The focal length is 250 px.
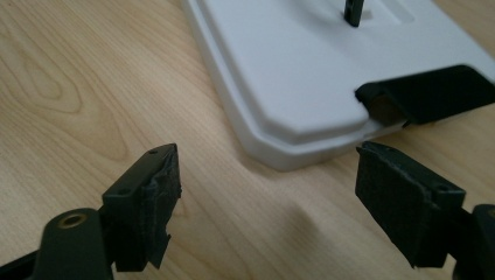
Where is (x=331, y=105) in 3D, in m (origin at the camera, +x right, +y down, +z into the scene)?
(0.040, -0.017, 0.119)

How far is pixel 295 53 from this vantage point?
13.2 centimetres

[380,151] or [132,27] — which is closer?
[380,151]

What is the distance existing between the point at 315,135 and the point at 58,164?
0.381 feet

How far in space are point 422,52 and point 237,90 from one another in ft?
0.385

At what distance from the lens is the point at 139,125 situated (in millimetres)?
129

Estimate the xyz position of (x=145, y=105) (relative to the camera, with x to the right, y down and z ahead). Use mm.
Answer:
(-54, -19, 135)

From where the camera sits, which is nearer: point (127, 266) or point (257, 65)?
point (127, 266)

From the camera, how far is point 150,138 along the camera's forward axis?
4.98 inches

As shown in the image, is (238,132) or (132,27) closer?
(238,132)

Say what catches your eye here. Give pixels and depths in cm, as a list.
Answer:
- lid [304,65]: 12.9 cm
- black latch [423,95]: 11.9 cm
- table [88,70]: 13.9 cm

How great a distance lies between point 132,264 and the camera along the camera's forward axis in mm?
65

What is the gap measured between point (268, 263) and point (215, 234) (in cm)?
2.6

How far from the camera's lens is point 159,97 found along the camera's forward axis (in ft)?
0.455

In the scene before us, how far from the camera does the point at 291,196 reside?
0.126 m

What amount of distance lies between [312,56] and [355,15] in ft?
0.153

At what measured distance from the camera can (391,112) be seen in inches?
5.35

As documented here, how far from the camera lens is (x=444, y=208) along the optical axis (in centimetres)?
6.2
